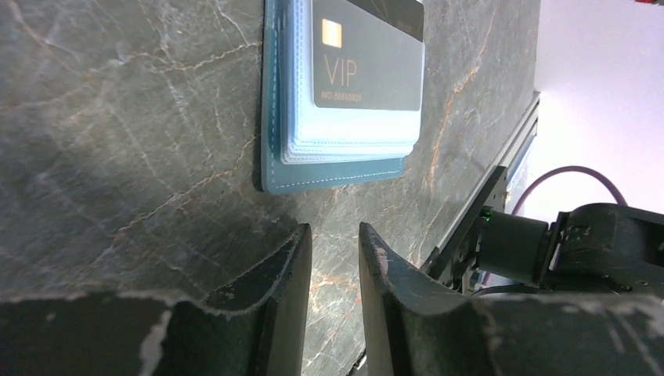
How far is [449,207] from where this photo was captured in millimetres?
296

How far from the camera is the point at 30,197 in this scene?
7.7 centimetres

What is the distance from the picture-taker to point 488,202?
1.180 feet

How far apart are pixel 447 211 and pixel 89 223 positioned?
10.28 inches

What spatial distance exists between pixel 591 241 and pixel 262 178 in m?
0.274

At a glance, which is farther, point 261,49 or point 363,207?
point 363,207

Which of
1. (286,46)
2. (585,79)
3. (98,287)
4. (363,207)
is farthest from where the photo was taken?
(585,79)

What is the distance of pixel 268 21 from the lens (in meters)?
0.116

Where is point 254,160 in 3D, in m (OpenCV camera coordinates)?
(-0.031, -0.010, 0.124)

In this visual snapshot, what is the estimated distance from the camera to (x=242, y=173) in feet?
0.397

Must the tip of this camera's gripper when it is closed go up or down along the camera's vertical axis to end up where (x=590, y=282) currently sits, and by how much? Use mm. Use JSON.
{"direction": "down", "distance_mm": 53}

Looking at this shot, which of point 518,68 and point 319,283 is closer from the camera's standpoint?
point 319,283

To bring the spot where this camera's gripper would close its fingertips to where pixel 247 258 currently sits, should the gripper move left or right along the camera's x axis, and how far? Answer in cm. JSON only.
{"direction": "left", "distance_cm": 3.3}

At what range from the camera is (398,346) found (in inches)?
2.20

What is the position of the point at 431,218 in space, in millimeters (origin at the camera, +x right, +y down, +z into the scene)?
(74, 24, 268)

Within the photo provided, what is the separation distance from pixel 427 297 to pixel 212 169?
3.08 inches

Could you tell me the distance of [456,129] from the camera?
27.4cm

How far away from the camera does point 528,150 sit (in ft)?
1.682

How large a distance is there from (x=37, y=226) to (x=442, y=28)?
0.231 m

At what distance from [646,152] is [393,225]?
492 mm

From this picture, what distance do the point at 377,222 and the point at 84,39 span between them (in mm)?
159

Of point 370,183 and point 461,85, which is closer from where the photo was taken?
point 370,183

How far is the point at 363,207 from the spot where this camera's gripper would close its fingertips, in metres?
0.043

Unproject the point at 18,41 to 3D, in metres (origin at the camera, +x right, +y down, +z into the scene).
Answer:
(-0.067, -0.031, 0.071)

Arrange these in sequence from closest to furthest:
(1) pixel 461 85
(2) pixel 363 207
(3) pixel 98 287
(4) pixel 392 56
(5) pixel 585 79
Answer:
1. (3) pixel 98 287
2. (4) pixel 392 56
3. (2) pixel 363 207
4. (1) pixel 461 85
5. (5) pixel 585 79

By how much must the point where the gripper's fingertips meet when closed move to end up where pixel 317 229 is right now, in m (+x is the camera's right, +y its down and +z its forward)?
(-0.007, 0.000, 0.010)

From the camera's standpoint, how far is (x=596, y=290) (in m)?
0.254
